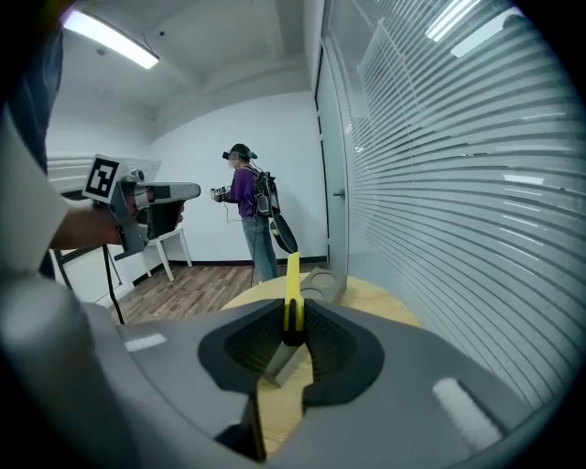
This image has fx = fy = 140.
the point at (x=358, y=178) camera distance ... 0.67 meters
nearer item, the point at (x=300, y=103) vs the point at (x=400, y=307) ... the point at (x=400, y=307)
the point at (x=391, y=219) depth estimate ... 0.44 meters
